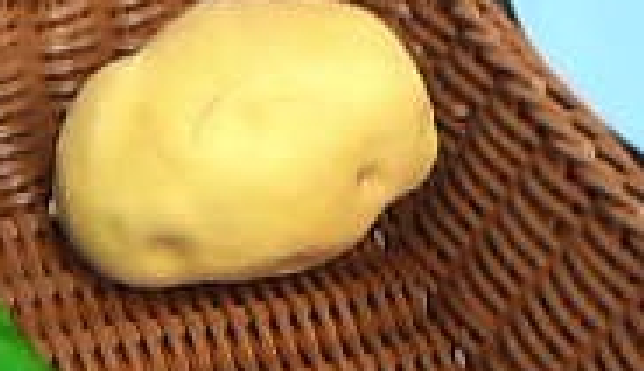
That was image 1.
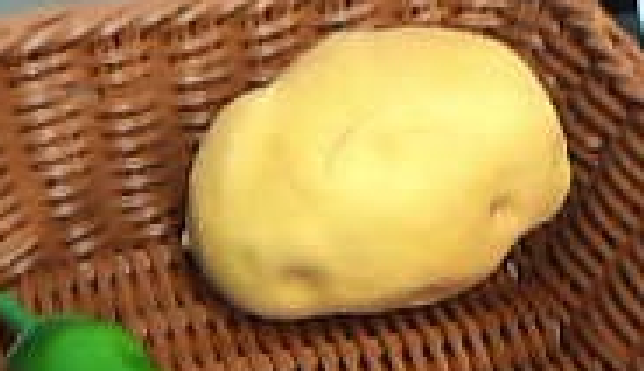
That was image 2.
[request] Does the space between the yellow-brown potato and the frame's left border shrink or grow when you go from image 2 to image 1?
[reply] shrink
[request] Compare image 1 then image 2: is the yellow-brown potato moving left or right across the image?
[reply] right
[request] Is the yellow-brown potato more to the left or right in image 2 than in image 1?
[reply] right
